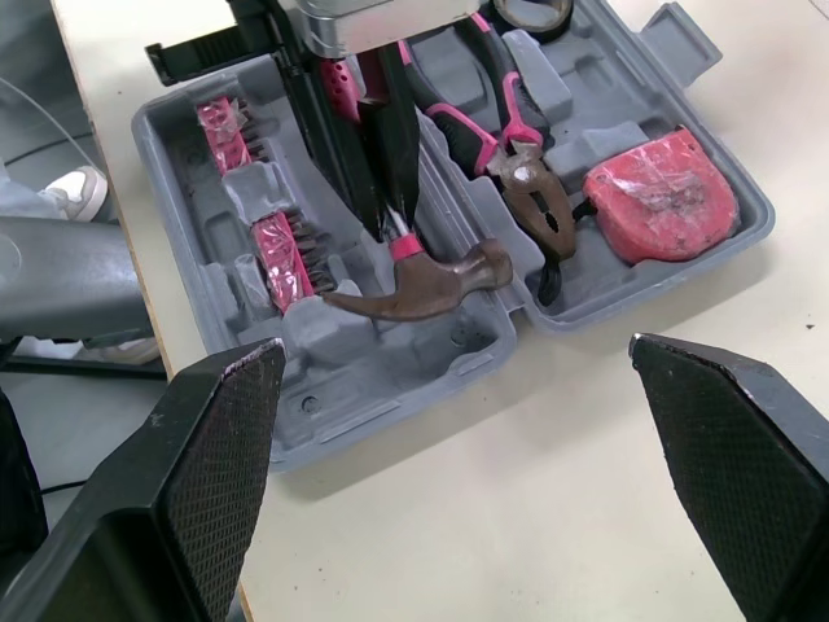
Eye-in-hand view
* **the red tape measure camera depth:** 22.2 centimeters
* **the red tape measure physical width:** 5.8 centimeters
